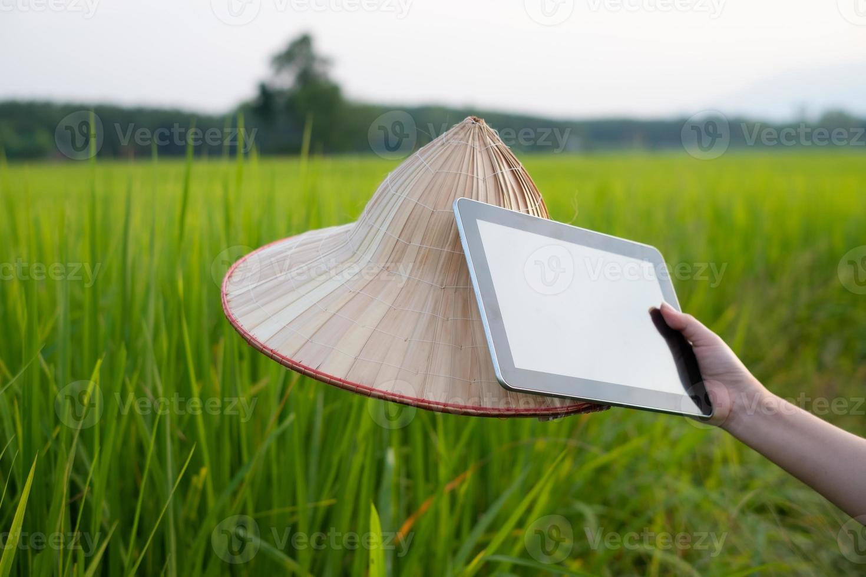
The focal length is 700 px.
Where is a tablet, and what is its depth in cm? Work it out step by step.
Location: (577, 312)
Edge pixels: (454, 210), (712, 413)
Size in pixels = sqrt((712 - 454)**2 + (413 - 210)**2) = 328 px
Actual size ~ 31.0 cm
Distance from the camera = focal length * actual size / size in pixels = 700 * 31.0 / 328 = 66.2 cm
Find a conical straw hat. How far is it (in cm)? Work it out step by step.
Location: (394, 287)
Edge pixels: (280, 361), (537, 190)
Size in pixels = sqrt((537 - 280)**2 + (361 - 190)**2) = 309 px
Actual size ~ 27.6 cm
Distance from the camera = focal length * actual size / size in pixels = 700 * 27.6 / 309 = 62.5 cm
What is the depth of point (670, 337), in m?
0.770
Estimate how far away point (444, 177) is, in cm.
64.2
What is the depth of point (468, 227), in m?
0.599
